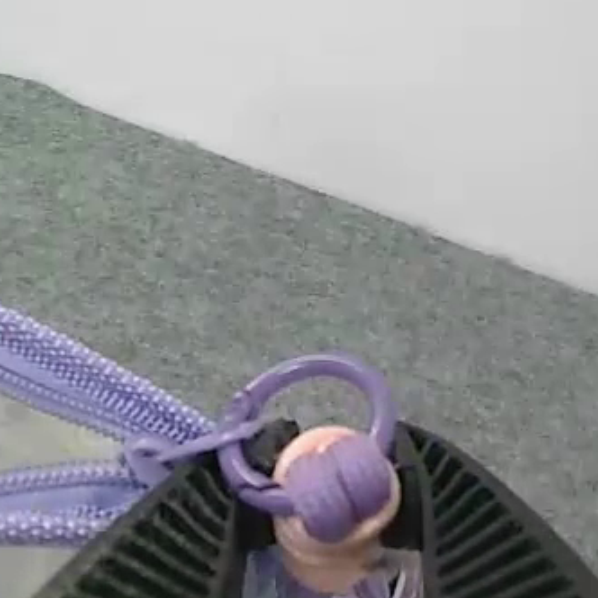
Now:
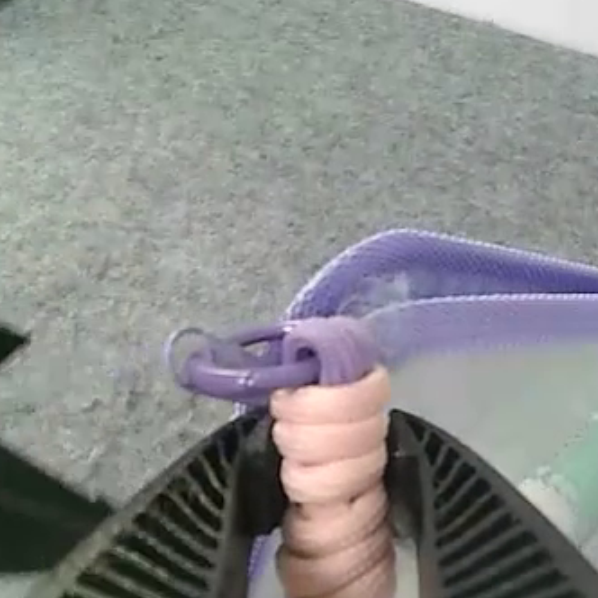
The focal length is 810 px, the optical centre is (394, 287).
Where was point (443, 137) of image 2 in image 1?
[133, 248]
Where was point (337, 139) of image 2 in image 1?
[14, 245]
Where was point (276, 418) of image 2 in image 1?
moved
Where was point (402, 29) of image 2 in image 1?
[98, 141]
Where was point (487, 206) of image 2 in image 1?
[174, 318]
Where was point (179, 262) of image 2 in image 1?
out of view
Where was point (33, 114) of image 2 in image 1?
out of view
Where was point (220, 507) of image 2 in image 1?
on the gripper
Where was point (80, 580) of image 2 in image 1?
on the gripper
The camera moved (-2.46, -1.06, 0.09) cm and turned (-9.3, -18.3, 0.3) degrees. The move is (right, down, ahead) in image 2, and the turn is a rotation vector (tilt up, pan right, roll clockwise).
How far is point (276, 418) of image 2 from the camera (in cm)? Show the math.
In image 1: it moved, so can't triangulate
Depth ≈ 12.1 cm
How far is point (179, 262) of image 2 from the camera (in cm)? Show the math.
In image 1: out of view, so can't triangulate
Depth ≈ 40.3 cm
